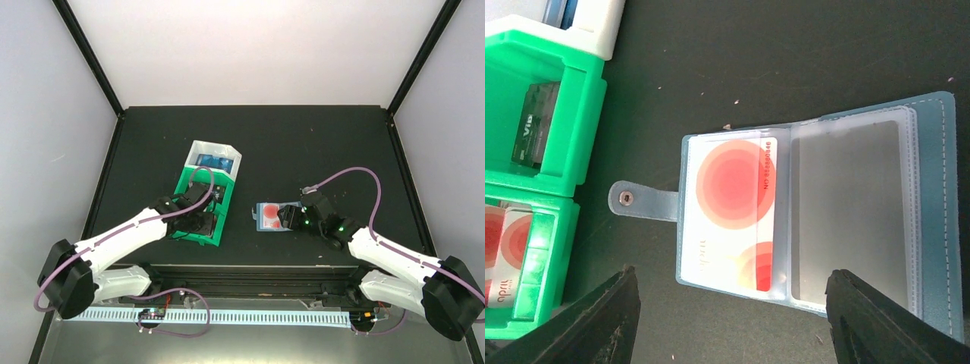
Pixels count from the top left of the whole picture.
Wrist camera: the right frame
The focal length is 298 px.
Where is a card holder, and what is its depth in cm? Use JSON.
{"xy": [849, 205], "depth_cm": 14.4}
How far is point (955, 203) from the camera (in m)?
0.129
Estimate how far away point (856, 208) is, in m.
0.142
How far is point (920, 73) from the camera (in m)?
0.143
